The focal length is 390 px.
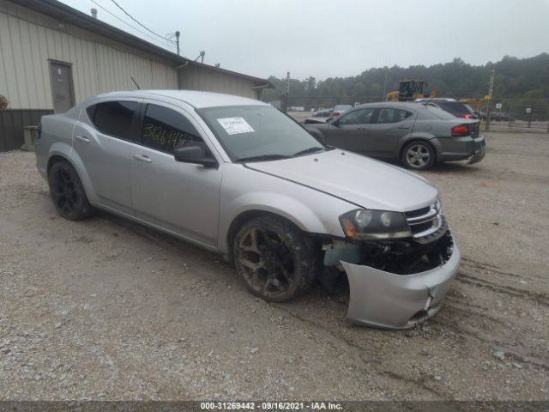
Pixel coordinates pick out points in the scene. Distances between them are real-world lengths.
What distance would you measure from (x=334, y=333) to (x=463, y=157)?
6723 millimetres

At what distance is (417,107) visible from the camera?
8617 mm

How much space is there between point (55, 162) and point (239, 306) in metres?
3.15

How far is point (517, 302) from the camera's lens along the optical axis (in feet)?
10.5

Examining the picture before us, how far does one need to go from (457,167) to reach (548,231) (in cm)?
464

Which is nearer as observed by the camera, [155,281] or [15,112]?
[155,281]

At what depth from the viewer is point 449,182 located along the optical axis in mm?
7512

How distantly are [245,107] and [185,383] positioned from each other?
2640 millimetres

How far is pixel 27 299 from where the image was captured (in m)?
3.02

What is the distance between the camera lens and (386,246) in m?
2.64

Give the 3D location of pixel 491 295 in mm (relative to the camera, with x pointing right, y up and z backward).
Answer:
(1828, -754, -3293)

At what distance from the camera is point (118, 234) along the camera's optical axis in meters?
4.39

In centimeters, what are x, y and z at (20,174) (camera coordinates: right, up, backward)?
(-450, 55, -693)

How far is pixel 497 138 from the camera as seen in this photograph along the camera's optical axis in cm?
1870

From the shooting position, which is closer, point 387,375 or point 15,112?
point 387,375

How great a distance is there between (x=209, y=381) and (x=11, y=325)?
1493 mm

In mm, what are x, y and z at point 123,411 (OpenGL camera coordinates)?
(-782, -1067, -2033)

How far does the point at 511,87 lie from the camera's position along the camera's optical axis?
49.5 meters

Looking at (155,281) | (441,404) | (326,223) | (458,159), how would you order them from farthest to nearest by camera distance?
1. (458,159)
2. (155,281)
3. (326,223)
4. (441,404)

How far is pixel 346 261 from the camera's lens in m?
2.67

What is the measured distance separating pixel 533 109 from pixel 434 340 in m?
32.7

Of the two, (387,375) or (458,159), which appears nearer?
(387,375)

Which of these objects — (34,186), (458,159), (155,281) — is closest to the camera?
(155,281)
